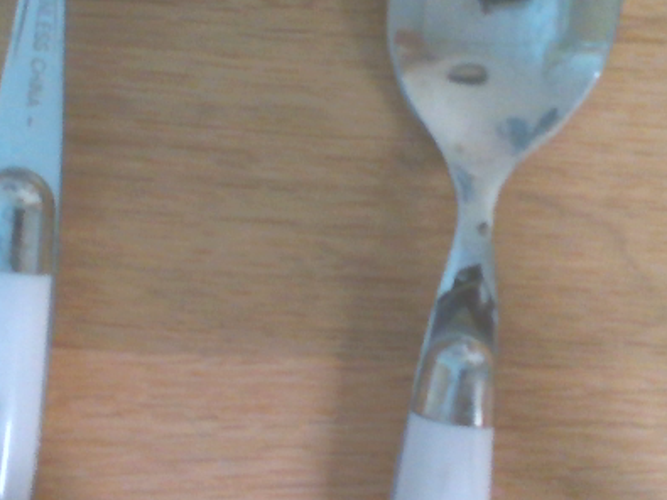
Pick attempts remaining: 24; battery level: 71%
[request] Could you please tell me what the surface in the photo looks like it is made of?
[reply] Light brown wood
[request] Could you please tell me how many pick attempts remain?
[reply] 24 pick attempts
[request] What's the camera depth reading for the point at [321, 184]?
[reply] I'd say 6.4 inches.
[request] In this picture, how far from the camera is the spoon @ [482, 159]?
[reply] Looks like 6.0 inches.
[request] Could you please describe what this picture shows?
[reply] A shiny metal spoon with a white handle lies on a wood-grain surface, with part of another white-handled metal utensil at the left edge.
